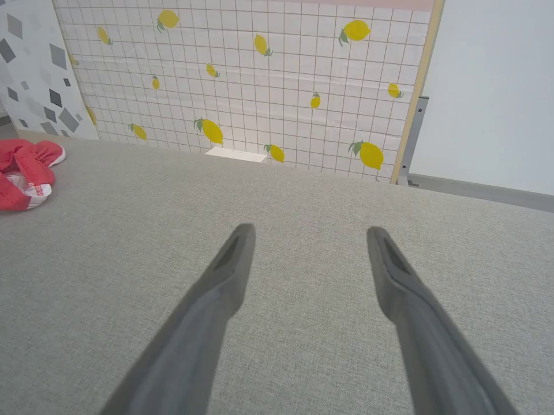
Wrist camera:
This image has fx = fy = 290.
I want to know how far the surface at column 238, row 81 is from the camera. Measure in cm. Round it. Answer in JSON.
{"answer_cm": 94}
From the camera, how far is the surface at column 497, row 80 in cm? Round it. Answer in JSON.
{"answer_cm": 80}
What is the distance between the camera and the surface at column 538, row 38 in cm? Round it. Answer in JSON.
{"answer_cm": 71}
How far is the surface at column 7, row 86 from me, looking through this camera in cm? Round it. Answer in JSON.
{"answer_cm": 131}
Now find how far the surface at column 497, row 80 is from the surface at column 447, row 112. Measure in cm. Round it. Answer in JSON.
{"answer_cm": 16}
Find the distance between the surface at column 53, row 327 and the camera. Measure in cm. Round it. Answer in JSON.
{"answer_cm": 25}
Straight-line distance, the surface at column 538, row 38 to the surface at column 238, row 81 in cm? Round it. Answer in JSON.
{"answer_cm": 88}
